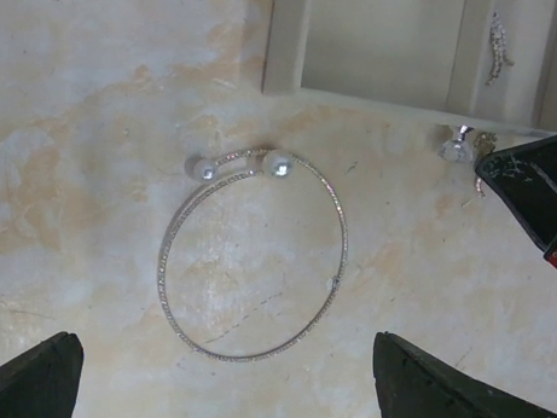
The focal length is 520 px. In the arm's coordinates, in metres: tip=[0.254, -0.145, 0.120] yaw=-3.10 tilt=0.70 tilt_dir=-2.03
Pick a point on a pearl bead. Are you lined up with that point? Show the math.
Pearl bead: pixel (277, 164)
Going straight down, the gripper lands at: (136, 257)
Gap right in the image ~ 0.068 m
Gap up in the image ~ 0.042 m
Image right, in the arm's axes = (cos(yaw), sin(yaw)) = (cos(-3.10), sin(-3.10)) = (-0.999, -0.042)
Image up, in the arm's axes = (-sin(yaw), cos(yaw)) = (0.042, -0.999)
Move = gap right * image right + gap up * image up = 0.068 * (-0.999, -0.042) + 0.042 * (0.042, -0.999) = (-0.066, -0.045) m
Target = tip + move = (0.254, -0.145) + (-0.066, -0.045) = (0.188, -0.190) m
Distance to move = sqrt((-0.066)**2 + (-0.045)**2) = 0.080 m
Lined up (within 0.02 m)? 0.080 >= 0.02, so no
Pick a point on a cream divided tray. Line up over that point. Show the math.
Cream divided tray: pixel (383, 47)
Going straight down, the gripper lands at: (136, 257)
Gap right in the image ~ 0.129 m
Gap up in the image ~ 0.099 m
Image right, in the arm's axes = (cos(yaw), sin(yaw)) = (cos(-3.10), sin(-3.10)) = (-0.999, -0.042)
Image up, in the arm's axes = (-sin(yaw), cos(yaw)) = (0.042, -0.999)
Move = gap right * image right + gap up * image up = 0.129 * (-0.999, -0.042) + 0.099 * (0.042, -0.999) = (-0.125, -0.104) m
Target = tip + move = (0.254, -0.145) + (-0.125, -0.104) = (0.129, -0.249) m
Distance to move = sqrt((-0.125)**2 + (-0.104)**2) = 0.163 m
Lined up before moving (within 0.02 m)? 0.163 >= 0.02, so no
